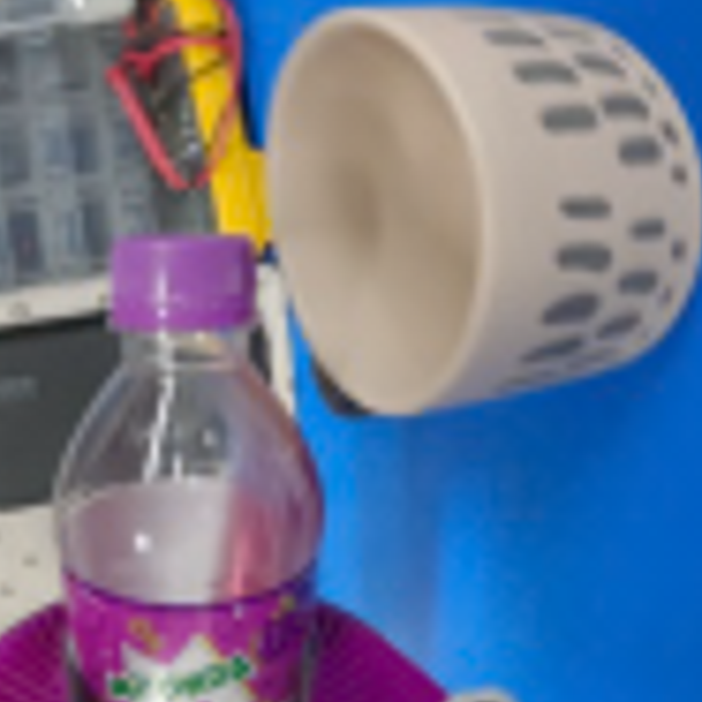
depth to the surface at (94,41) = 41 centimetres
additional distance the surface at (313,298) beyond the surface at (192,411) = 8 centimetres
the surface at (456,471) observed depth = 29 centimetres
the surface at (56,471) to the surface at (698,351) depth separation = 17 centimetres
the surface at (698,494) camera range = 18 centimetres
